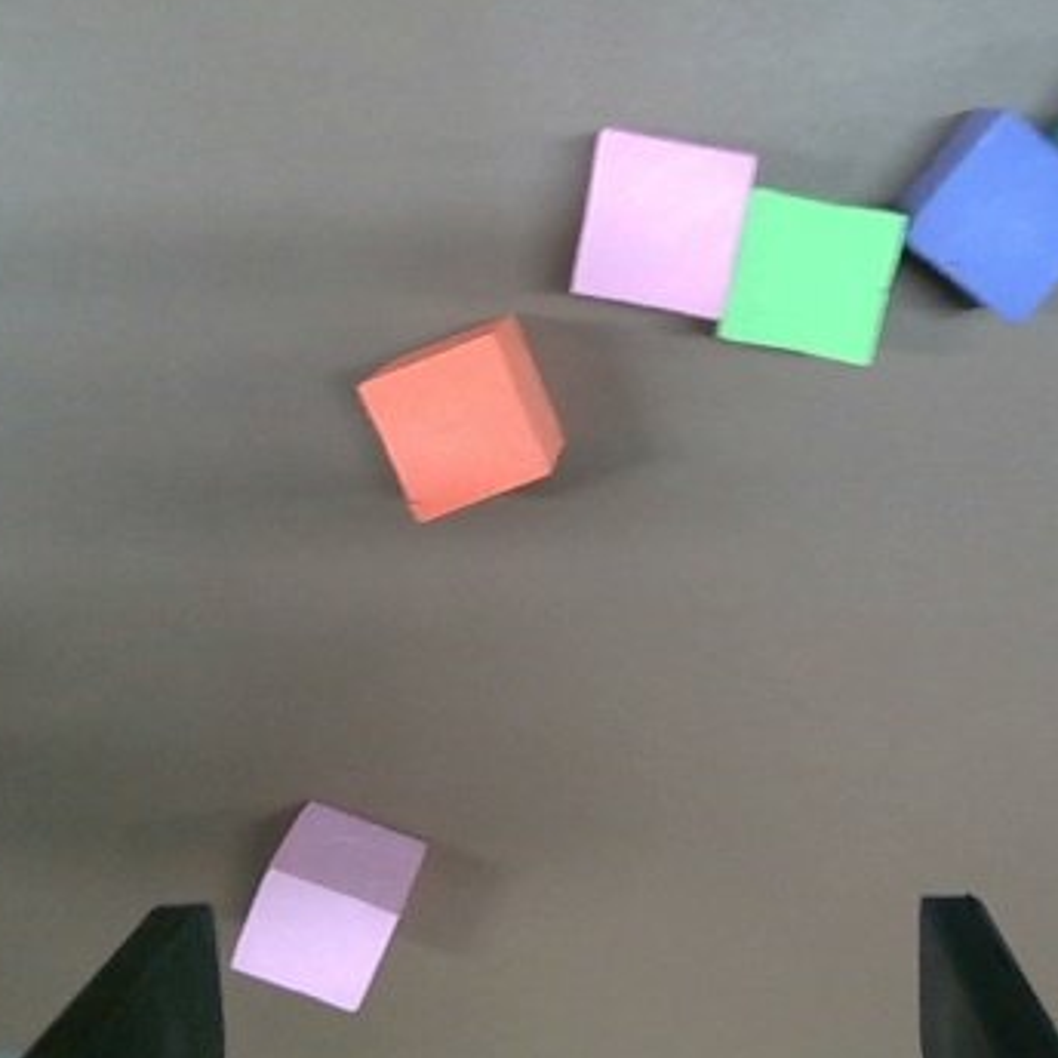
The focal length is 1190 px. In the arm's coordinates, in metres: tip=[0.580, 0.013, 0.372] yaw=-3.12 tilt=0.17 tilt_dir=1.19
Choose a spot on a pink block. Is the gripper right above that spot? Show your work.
Pink block: at (333, 905)
Spot straight below the gripper: (674, 386)
Gap right in the picture ≈ -0.155 m
Gap up in the picture ≈ -0.228 m
Picture right, in the arm's axes = (cos(yaw), sin(yaw)) = (cos(-3.12), sin(-3.12)) = (-1.000, -0.022)
Picture up, in the arm's axes = (-sin(yaw), cos(yaw)) = (0.022, -1.000)
Move = gap right × picture right + gap up × picture up = -0.155 × (-1.000, -0.022) + (-0.228) × (0.022, -1.000) = (0.150, 0.231) m
New position = tip + move = (0.580, 0.013) + (0.150, 0.231) = (0.730, 0.244) m
Distance to move = √(0.150² + 0.231²) = 0.275 m
Lined up (within 0.02 m)? 0.275 ≥ 0.02, so no
